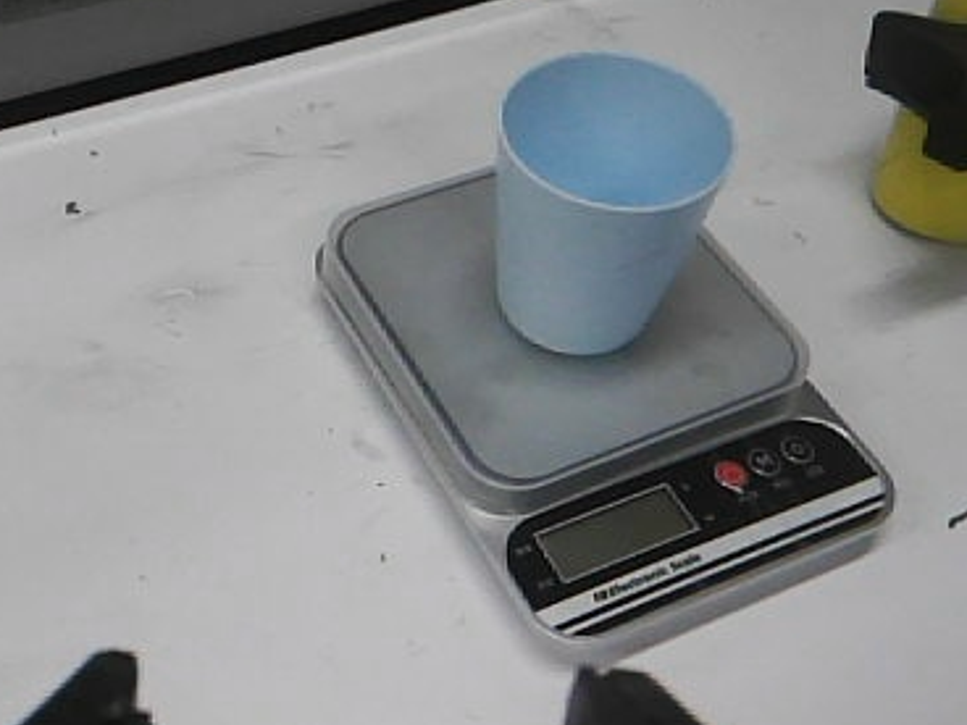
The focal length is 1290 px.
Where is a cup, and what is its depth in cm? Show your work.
Pixel: (610, 137)
Opposite edges: (614, 53), (614, 350)
Size in pixels = 350 - 53 = 297 px
Physical size ≈ 10.0 cm
Depth = focal length × physical size / size in pixels = 1290 × 10.0 / 297 = 43.4 cm
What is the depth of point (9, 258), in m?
0.53
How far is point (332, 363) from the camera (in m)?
0.50
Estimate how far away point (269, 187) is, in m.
0.56
